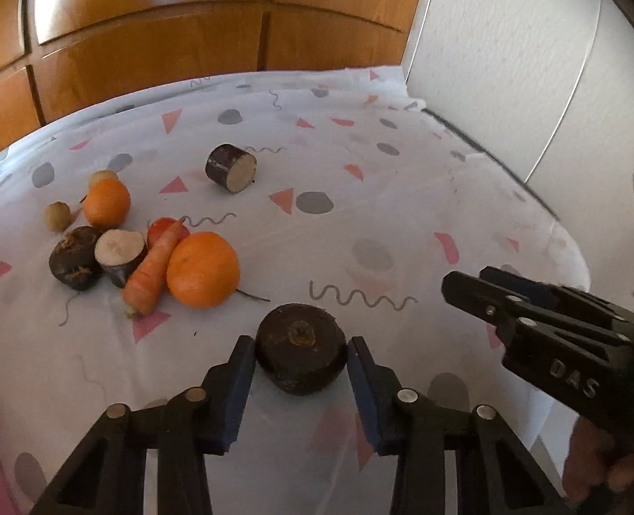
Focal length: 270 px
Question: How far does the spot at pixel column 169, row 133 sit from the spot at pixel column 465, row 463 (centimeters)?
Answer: about 34.2 centimeters

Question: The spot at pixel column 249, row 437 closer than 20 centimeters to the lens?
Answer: yes

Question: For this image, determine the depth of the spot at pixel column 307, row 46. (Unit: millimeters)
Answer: about 404 millimeters

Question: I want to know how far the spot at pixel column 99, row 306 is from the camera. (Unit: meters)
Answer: about 0.120 meters

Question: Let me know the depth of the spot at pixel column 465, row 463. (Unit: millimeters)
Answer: about 53 millimeters

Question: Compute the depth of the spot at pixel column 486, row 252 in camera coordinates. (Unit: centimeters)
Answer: about 21.9 centimeters

